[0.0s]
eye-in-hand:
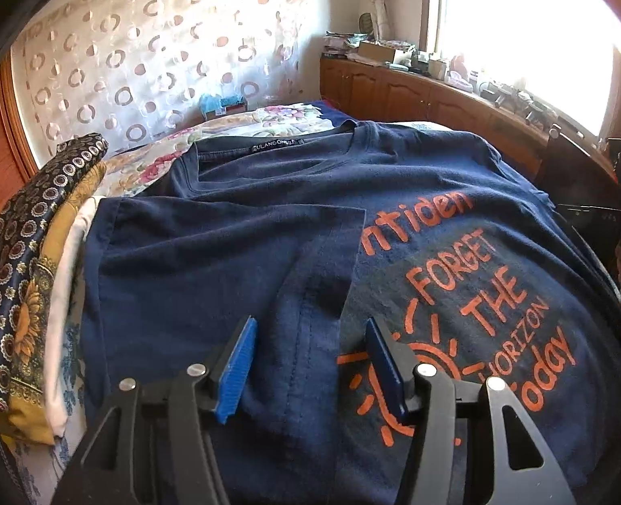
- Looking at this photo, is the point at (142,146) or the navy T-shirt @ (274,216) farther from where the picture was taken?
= point at (142,146)
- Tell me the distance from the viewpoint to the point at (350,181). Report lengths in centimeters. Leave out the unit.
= 19.1
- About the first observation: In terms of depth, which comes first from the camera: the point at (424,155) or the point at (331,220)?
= point at (331,220)
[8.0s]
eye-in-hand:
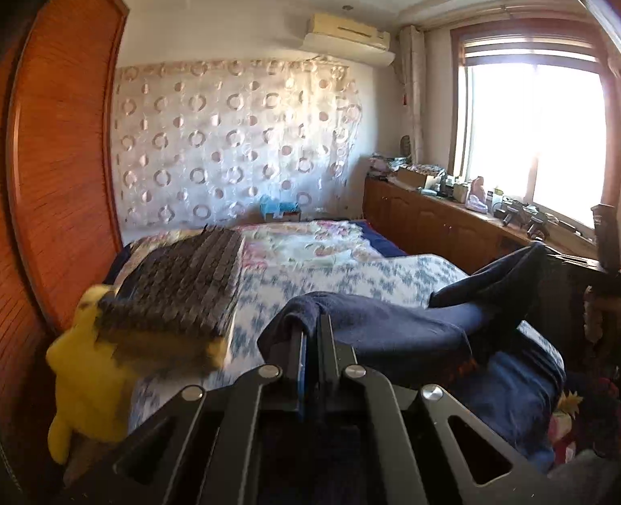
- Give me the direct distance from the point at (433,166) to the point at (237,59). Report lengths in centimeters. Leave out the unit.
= 187.6
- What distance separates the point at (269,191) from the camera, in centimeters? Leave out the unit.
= 208.7
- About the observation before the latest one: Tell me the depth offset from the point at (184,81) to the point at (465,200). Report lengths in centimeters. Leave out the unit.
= -108.0
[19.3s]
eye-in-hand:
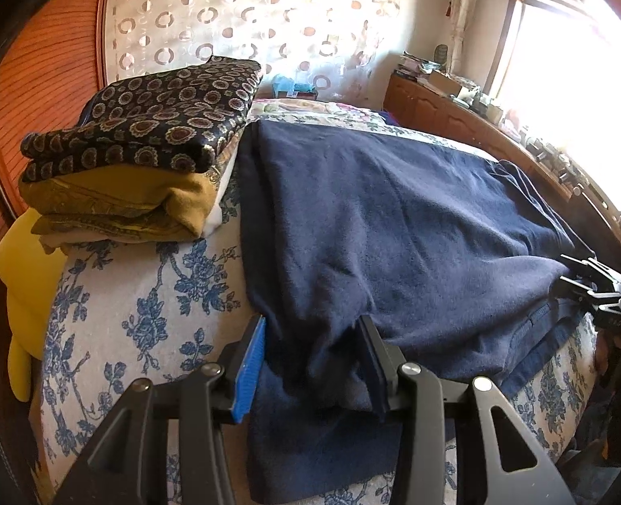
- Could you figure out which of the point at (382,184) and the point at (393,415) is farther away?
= point at (382,184)
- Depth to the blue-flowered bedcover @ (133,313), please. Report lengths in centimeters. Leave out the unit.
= 11.3
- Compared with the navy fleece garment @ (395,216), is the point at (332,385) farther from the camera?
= No.
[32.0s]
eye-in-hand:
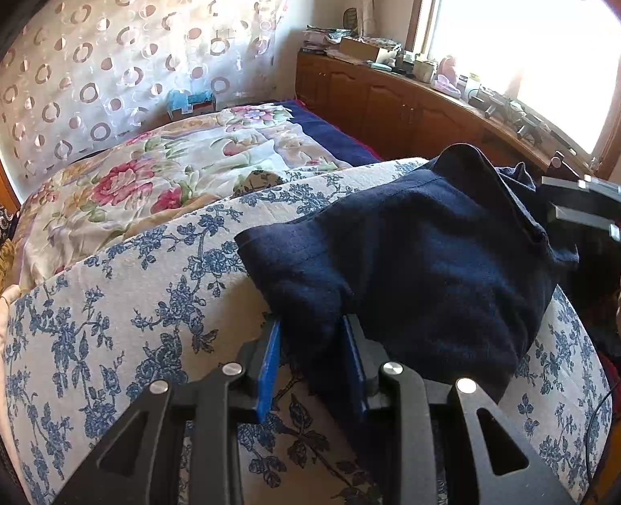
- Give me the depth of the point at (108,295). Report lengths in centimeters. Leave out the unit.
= 12.6
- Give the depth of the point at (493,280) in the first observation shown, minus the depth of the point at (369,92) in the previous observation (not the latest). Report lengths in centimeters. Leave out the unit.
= -166.4
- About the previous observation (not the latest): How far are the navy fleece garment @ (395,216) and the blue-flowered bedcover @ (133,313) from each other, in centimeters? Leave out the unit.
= 18.5
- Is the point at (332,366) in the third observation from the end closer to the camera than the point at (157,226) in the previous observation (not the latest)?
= Yes.
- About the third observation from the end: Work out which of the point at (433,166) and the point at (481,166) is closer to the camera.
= point at (481,166)
